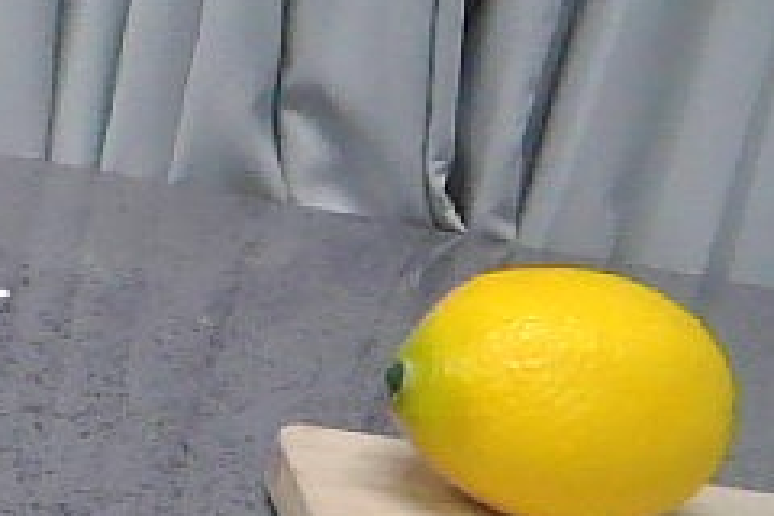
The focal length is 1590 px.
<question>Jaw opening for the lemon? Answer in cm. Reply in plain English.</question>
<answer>Somewhere near 7.8cm.</answer>
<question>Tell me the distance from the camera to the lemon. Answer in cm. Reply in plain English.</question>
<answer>Around 36.8cm.</answer>
